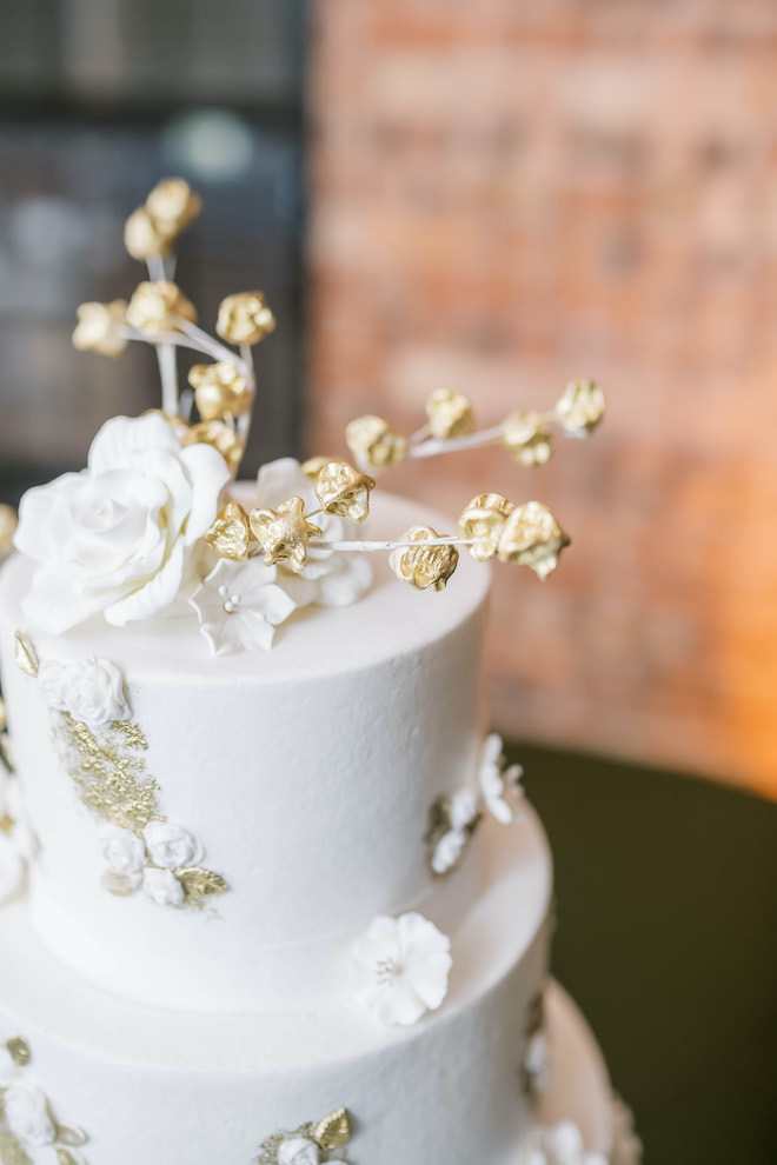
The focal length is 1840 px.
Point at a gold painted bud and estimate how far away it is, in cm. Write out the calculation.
Location: (532, 539)
Endpoints: (520, 506), (546, 577)
Apparent size = sqrt((546 - 520)^2 + (577 - 506)^2) = 76 px
Physical size ≈ 2.2 cm
Depth = focal length * physical size / apparent size = 1840 * 2.2 / 76 = 53.3 cm
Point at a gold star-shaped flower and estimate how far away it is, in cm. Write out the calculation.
Location: (284, 533)
Endpoints: (276, 510), (297, 573)
Apparent size = sqrt((297 - 276)^2 + (573 - 510)^2) = 66 px
Physical size ≈ 2.0 cm
Depth = focal length * physical size / apparent size = 1840 * 2.0 / 66 = 55.8 cm
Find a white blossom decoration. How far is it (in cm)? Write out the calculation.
Location: (118, 525)
Endpoints: (33, 621), (191, 445)
Apparent size = sqrt((191 - 33)^2 + (621 - 445)^2) = 237 px
Physical size ≈ 7.5 cm
Depth = focal length * physical size / apparent size = 1840 * 7.5 / 237 = 58.2 cm
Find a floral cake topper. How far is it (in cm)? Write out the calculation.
Location: (292, 517)
Endpoints: (33, 488), (546, 507)
Apparent size = sqrt((546 - 33)^2 + (507 - 488)^2) = 513 px
Physical size ≈ 16.5 cm
Depth = focal length * physical size / apparent size = 1840 * 16.5 / 513 = 59.2 cm
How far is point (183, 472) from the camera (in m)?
0.577
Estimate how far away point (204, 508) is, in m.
0.570
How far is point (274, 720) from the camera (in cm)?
57.7
